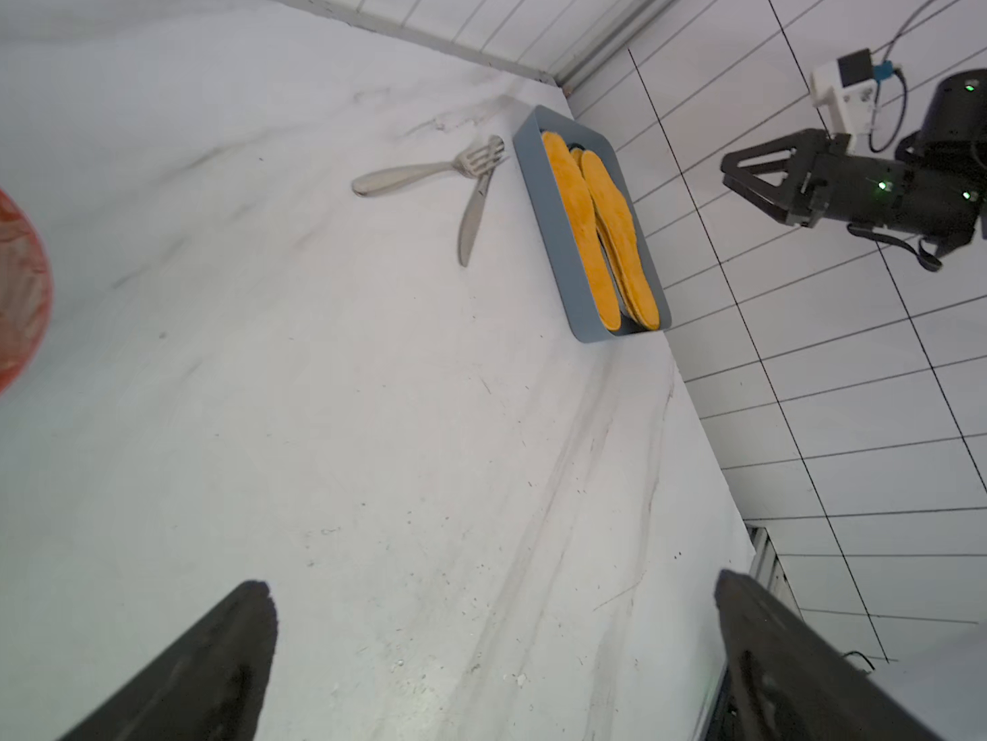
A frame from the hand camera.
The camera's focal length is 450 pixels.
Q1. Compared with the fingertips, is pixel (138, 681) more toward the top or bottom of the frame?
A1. Pixel (138, 681) is nearer the bottom of the frame than the fingertips.

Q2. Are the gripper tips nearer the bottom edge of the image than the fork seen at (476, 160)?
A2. Yes.

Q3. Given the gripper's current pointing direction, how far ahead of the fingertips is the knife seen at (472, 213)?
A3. Roughly 38 cm.

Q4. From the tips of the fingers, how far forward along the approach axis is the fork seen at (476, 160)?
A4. 43 cm along the approach axis.

